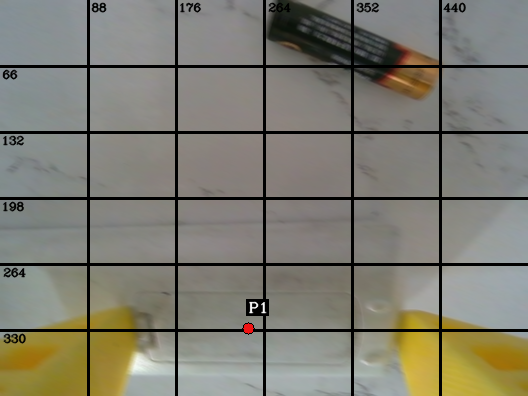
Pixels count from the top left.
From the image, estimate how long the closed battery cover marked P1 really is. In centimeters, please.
approx. 5.7 cm

